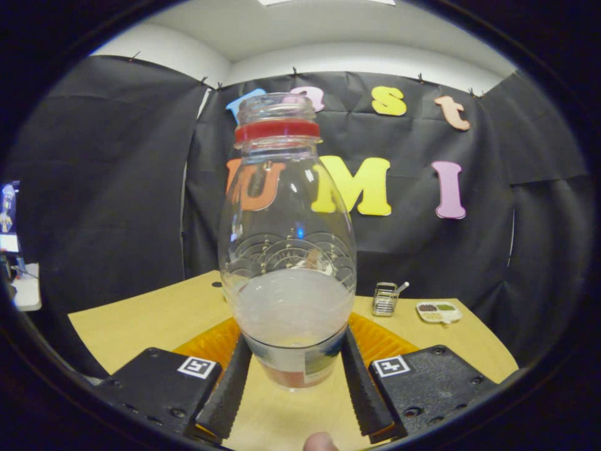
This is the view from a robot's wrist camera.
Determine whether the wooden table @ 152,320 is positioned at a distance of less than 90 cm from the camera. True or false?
true
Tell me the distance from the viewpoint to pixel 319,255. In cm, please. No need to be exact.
About 8 cm from the camera.
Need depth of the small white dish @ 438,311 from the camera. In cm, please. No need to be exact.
47 cm or so.
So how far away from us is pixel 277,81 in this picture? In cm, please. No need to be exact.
I'd say 105 cm.
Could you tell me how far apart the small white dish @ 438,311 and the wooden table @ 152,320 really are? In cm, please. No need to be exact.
Around 85 cm, point to point.
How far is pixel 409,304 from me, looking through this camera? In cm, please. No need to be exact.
57 cm.
